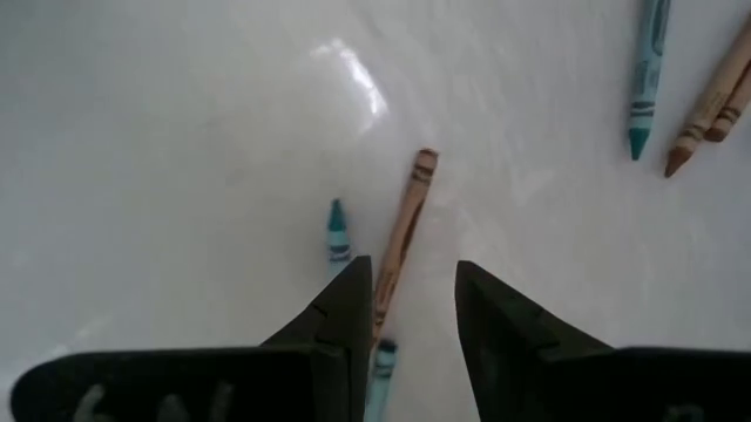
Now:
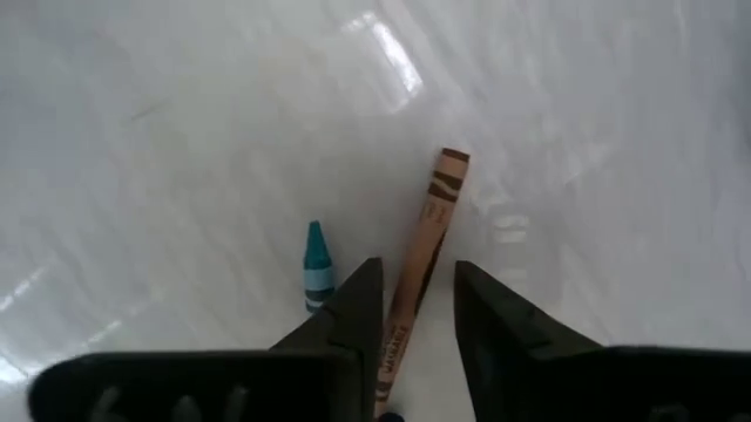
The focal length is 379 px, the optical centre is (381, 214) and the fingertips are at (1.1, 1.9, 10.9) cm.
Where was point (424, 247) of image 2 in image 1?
[407, 211]
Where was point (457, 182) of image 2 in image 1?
[429, 171]
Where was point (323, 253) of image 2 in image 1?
[341, 220]
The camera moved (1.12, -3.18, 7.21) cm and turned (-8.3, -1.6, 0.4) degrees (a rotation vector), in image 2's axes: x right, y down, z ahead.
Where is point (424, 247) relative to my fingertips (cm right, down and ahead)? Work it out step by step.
Same point in image 1: (407, 211)
Lens distortion: small
Without the rotation = (407, 211) rotated by (8.3, 1.6, -0.4) degrees = (418, 155)
Shift in y = 155 − 247 = -92 px
Pixels from centre = 155 − 214 = -59 px
Depth = (focal length × move down − pixels from centre × move ahead) / shift = (379 × (-3.18) − (-59) × 7.21) / (-92) = (-1205.22 − (-425.39)) / (-92) = -779.83 / (-92) = 8.5 cm
Right of the camera = (x − centre x) × depth / focal length = (424 − 381) × 8.5 / 379 = 1.0 cm
Down from the camera = (y − centre y) × depth / focal length = (247 − 214) × 8.5 / 379 = 0.7 cm
Offset = (right, down, depth) − fingertips = (1.0, 0.7, 8.5) − (1.1, 1.9, 10.9) = (-0.1, -1.2, -2.4) cm
Is that point where the fingertips would close? no
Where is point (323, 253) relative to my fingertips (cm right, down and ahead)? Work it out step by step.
Same point in image 1: (341, 220)
Lens distortion: small
Without the rotation = (341, 220) rotated by (8.3, 1.6, -0.4) degrees = (351, 165)
Shift in y = 165 − 253 = -88 px
Pixels from centre = 165 − 214 = -49 px
Depth = (focal length × move down − pixels from centre × move ahead) / shift = (379 × (-3.18) − (-49) × 7.21) / (-88) = (-1205.22 − (-353.29)) / (-88) = -851.93 / (-88) = 9.7 cm
Right of the camera = (x − centre x) × depth / focal length = (323 − 381) × 9.7 / 379 = -1.5 cm
Down from the camera = (y − centre y) × depth / focal length = (253 − 214) × 9.7 / 379 = 1.0 cm
Offset = (right, down, depth) − fingertips = (-1.5, 1.0, 9.7) − (1.1, 1.9, 10.9) = (-2.6, -0.9, -1.2) cm
Is that point where the fingertips would close? maybe
